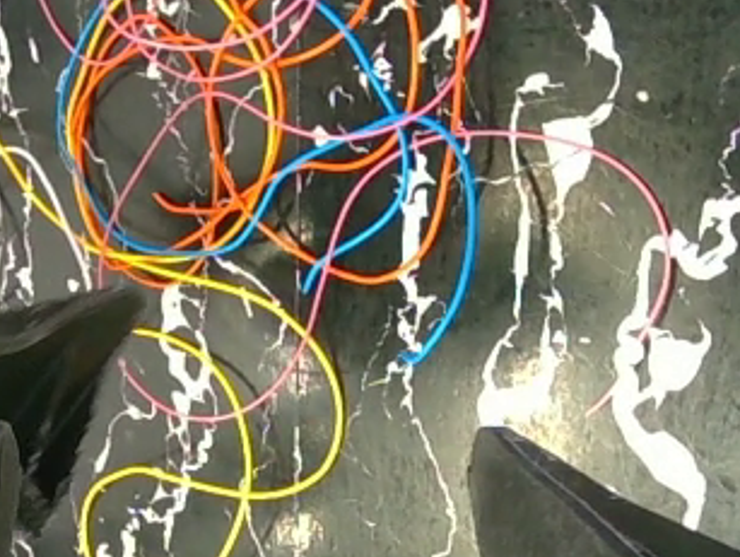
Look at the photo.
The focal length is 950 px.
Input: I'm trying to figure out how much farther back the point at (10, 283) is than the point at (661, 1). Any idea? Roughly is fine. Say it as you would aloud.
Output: six inches
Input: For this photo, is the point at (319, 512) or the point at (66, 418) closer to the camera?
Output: the point at (66, 418)
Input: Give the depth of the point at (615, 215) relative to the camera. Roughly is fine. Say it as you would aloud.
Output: ten inches
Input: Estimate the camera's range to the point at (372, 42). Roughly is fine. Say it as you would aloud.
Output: eleven inches
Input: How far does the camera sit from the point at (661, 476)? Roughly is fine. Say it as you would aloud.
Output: ten inches
